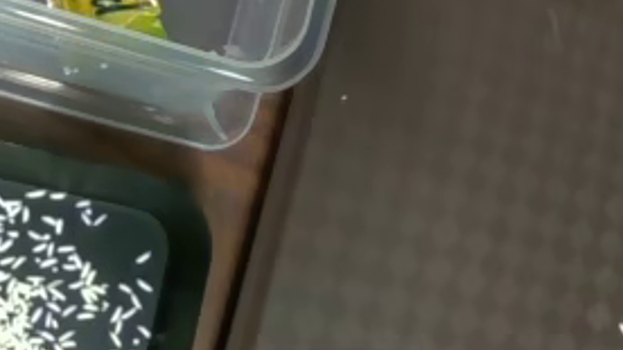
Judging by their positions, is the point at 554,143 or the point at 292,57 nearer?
the point at 292,57

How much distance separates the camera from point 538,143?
0.358 m

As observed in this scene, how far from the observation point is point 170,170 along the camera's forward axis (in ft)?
0.986

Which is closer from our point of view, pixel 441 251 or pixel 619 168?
pixel 441 251

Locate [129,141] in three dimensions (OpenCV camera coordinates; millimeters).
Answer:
(-74, -14, 297)

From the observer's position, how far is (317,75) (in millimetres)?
324

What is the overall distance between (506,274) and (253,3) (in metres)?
0.169

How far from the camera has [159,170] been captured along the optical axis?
11.77 inches

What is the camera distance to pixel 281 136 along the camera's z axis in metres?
0.318

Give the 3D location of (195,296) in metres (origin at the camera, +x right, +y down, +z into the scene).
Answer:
(-0.047, 0.049, 0.294)

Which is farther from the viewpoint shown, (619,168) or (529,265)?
(619,168)

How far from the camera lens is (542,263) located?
0.351 metres

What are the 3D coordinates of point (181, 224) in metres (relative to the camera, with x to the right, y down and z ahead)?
(-0.053, 0.020, 0.297)

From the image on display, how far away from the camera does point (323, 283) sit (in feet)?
1.034

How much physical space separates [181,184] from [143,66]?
0.310 feet

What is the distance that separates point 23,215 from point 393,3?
18.8 centimetres

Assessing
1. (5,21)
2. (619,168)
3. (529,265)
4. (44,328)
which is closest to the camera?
(5,21)

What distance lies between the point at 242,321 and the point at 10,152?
0.375 ft

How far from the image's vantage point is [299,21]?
0.704 ft

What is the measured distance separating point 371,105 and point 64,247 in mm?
145

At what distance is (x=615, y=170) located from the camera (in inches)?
14.58

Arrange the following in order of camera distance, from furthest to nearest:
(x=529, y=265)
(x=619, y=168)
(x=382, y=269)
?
1. (x=619, y=168)
2. (x=529, y=265)
3. (x=382, y=269)

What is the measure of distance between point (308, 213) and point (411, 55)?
9.0 cm
